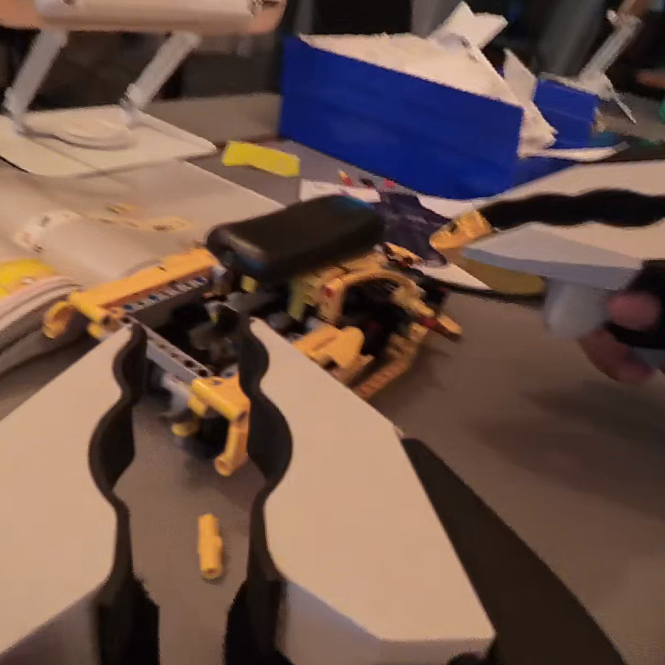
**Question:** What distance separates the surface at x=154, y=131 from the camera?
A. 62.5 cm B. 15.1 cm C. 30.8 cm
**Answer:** A. 62.5 cm

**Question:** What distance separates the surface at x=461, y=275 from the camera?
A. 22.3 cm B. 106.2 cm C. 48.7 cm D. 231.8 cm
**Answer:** C. 48.7 cm

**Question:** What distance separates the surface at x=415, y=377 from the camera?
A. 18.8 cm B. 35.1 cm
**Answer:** B. 35.1 cm

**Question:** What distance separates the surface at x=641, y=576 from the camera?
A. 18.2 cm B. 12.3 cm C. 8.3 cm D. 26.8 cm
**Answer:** D. 26.8 cm

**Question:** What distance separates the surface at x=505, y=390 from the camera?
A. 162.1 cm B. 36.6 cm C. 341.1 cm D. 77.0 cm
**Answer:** B. 36.6 cm

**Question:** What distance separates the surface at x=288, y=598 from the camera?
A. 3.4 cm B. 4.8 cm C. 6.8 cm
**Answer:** C. 6.8 cm

